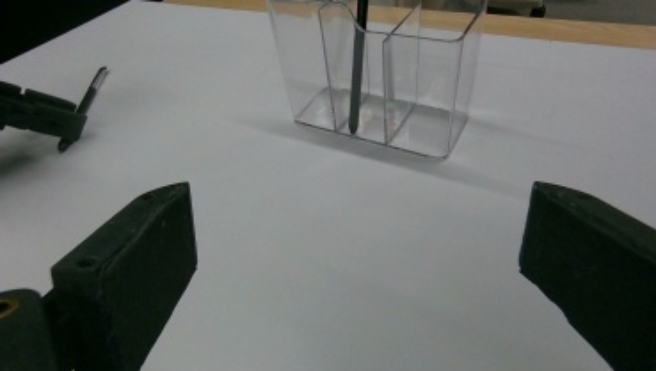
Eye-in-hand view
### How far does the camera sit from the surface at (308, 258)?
22.1 cm

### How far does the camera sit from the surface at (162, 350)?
19.2 cm

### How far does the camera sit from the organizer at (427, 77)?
22.3 cm

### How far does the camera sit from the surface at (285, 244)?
23.0 cm

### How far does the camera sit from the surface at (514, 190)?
23.6 cm

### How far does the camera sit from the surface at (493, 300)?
19.0 cm

